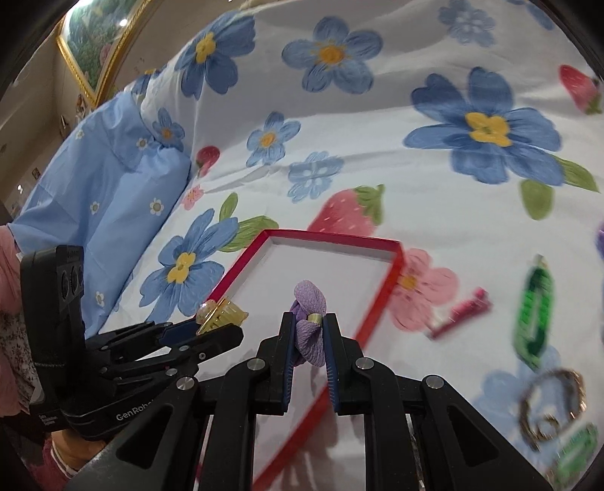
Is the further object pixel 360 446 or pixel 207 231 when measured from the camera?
pixel 207 231

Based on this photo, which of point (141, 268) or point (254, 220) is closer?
point (254, 220)

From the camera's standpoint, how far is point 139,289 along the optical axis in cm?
44.7

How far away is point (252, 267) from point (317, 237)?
110 millimetres

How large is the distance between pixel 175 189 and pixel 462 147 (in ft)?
2.335

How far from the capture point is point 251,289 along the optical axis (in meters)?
0.299

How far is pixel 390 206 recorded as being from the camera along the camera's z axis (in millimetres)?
256

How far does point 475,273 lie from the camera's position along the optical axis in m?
0.167

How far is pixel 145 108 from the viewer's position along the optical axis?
1.731ft

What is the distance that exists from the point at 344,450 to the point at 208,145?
697 millimetres

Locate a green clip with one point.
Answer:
(534, 313)

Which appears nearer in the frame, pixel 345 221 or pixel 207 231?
pixel 345 221

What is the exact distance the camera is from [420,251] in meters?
0.211

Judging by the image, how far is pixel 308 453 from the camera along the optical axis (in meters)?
0.137

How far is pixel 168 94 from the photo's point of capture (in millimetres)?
445

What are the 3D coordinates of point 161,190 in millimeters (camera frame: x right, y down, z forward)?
(-425, -202, 565)

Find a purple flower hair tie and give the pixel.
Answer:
(310, 325)

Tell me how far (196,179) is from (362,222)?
1.802 ft

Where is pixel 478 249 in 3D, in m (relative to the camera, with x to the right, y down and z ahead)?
(0.162, -0.010, 0.176)
